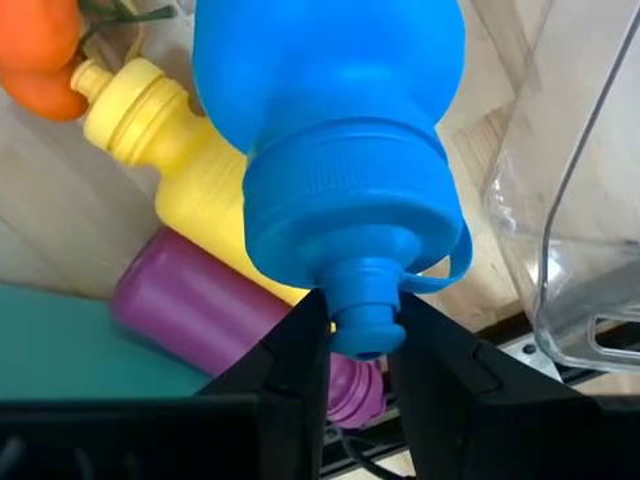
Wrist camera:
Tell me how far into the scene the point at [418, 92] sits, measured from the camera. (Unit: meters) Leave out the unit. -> 0.115
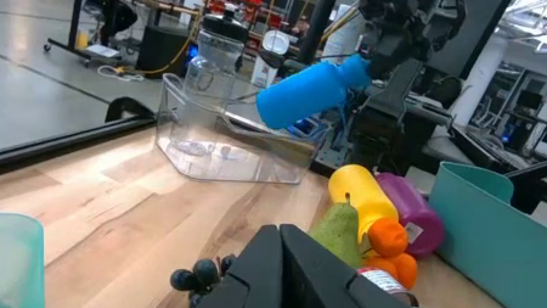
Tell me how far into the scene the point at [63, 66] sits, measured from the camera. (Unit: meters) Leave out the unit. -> 3.569
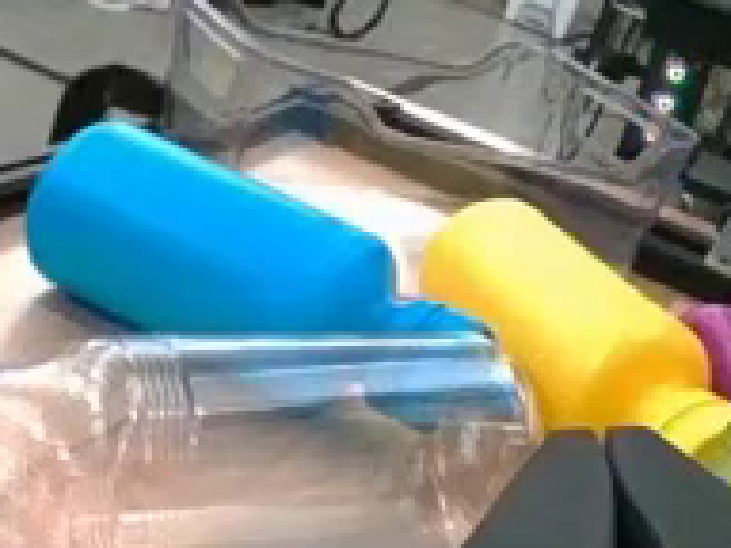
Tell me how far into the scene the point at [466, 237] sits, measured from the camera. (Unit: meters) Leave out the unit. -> 0.536
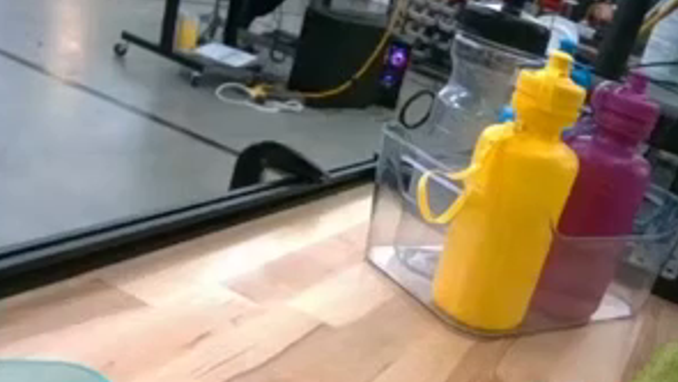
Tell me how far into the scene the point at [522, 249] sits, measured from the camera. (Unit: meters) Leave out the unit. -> 0.501
